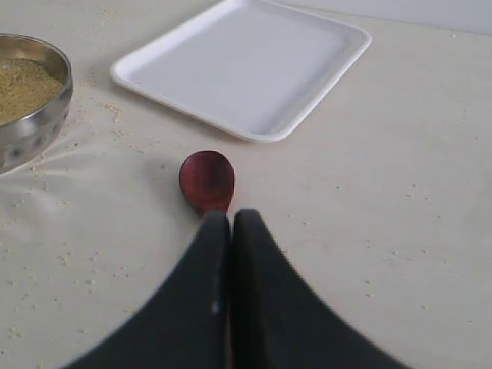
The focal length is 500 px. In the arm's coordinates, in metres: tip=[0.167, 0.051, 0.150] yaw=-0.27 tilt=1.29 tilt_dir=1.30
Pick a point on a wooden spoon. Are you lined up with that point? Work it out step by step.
Wooden spoon: pixel (209, 179)
Where the gripper would land if lowered straight down: below the picture
Offset right in the picture ≈ -0.012 m
Offset up in the picture ≈ 0.193 m
Picture right, in the arm's axes = (cos(yaw), sin(yaw)) = (cos(-0.27), sin(-0.27)) = (0.964, -0.267)
Picture up, in the arm's axes = (-sin(yaw), cos(yaw)) = (0.267, 0.964)
Move = offset right × picture right + offset up × picture up = -0.012 × (0.964, -0.267) + 0.193 × (0.267, 0.964) = (0.040, 0.189) m
Goal = tip + move = (0.167, 0.051) + (0.040, 0.189) = (0.207, 0.240) m
Length of the move = √(0.040² + 0.189²) = 0.193 m
Lined up (within 0.02 m)? 0.193 ≥ 0.02, so no
